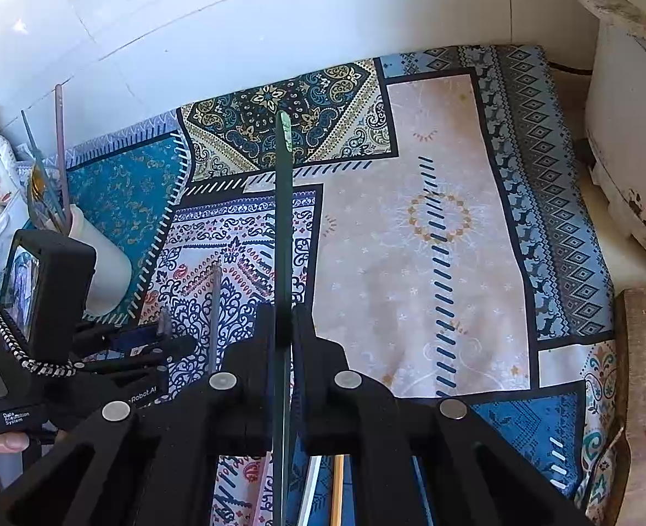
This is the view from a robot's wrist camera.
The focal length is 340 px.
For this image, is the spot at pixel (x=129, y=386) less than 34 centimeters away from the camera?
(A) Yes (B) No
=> A
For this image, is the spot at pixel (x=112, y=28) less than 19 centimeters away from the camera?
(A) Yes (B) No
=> B
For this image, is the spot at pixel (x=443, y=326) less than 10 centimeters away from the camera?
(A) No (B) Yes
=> A
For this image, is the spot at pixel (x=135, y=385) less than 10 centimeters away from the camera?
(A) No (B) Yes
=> A
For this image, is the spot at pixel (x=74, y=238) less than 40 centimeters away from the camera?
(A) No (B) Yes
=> B
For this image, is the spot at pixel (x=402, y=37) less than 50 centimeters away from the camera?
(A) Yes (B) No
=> A
